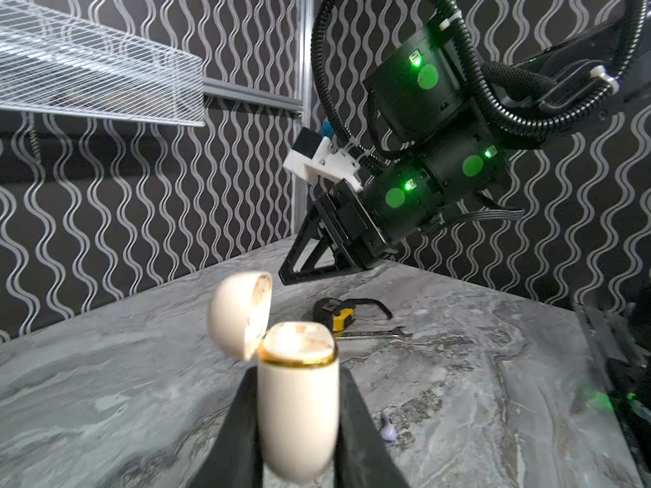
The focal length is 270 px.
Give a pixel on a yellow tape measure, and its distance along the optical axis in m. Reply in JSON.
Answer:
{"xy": [334, 314], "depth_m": 0.457}

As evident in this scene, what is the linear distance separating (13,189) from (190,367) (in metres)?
0.374

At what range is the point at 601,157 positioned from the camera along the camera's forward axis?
0.549 m

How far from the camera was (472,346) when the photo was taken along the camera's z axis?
0.471 m

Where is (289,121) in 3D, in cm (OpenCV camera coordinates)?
(-11.9, -37.3, 86.0)

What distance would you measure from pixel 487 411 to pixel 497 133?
311 millimetres

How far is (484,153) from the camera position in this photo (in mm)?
212

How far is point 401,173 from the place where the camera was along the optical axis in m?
0.229

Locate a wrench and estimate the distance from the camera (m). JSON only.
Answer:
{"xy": [374, 334], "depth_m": 0.466}

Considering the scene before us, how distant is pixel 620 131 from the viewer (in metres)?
0.528

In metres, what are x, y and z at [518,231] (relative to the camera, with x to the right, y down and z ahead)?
(0.429, -0.030, 0.651)

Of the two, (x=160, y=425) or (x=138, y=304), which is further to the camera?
(x=138, y=304)

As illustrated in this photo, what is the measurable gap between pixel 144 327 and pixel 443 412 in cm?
44.6

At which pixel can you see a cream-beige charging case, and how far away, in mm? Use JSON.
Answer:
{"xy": [298, 393], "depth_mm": 66}

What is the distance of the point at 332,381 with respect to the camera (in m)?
0.071

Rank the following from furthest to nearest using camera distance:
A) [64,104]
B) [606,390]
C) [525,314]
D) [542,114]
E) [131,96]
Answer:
[525,314], [606,390], [131,96], [64,104], [542,114]

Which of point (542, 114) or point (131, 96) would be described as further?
point (131, 96)

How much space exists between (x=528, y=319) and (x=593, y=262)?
0.191 m

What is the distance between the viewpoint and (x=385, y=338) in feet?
1.530

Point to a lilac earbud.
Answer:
(388, 429)

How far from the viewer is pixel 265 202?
0.840 metres
